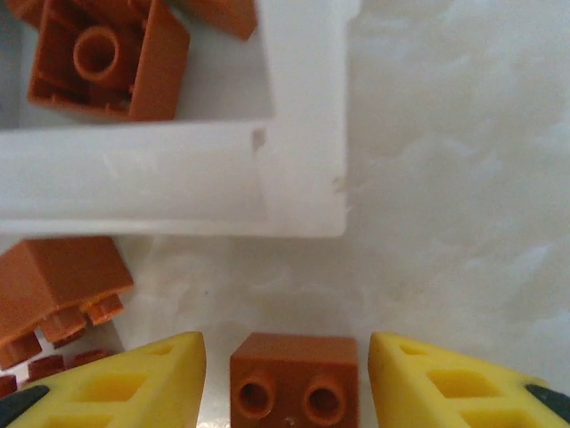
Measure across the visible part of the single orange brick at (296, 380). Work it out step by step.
Physical span ≈ 2.9 cm
Edge pixels: (230, 380), (358, 380)
Apparent span = 358 − 230 = 128 px
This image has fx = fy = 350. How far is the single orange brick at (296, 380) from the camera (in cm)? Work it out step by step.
Depth = focal length × physical span ÷ apparent span = 350 × 2.9 ÷ 128 = 7.9 cm
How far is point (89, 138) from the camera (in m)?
0.065
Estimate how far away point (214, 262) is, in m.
0.108
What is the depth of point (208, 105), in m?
0.107
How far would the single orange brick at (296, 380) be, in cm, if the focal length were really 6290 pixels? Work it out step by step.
Depth = focal length × physical span ÷ apparent span = 6290 × 2.9 ÷ 128 = 142.5 cm
